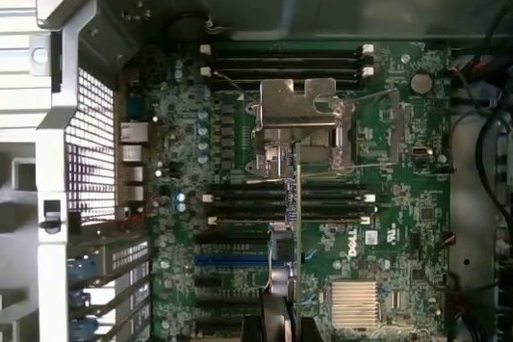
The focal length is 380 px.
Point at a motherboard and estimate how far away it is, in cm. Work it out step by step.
Position in the image: (373, 215)
Endpoints: (147, 201), (448, 201)
Span in pixels = 448 - 147 = 301 px
Real span ≈ 28.4 cm
Depth = focal length · real span / span in pixels = 380 · 28.4 / 301 = 35.9 cm
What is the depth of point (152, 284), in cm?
36.7
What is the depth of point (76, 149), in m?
0.25
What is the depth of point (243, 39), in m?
0.35
